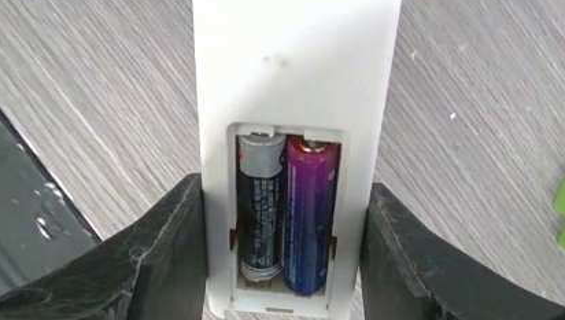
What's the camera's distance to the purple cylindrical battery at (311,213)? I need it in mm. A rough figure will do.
The purple cylindrical battery at (311,213) has a depth from the camera of 126 millimeters.
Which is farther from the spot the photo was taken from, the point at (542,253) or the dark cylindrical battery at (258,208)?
Between the point at (542,253) and the dark cylindrical battery at (258,208), the object deeper in the scene is the point at (542,253).
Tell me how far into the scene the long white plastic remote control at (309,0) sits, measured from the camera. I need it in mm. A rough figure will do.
From where the picture was taken, the long white plastic remote control at (309,0) is about 97 millimeters away.
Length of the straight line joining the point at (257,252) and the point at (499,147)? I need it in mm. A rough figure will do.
The point at (257,252) and the point at (499,147) sit about 185 millimeters from each other.
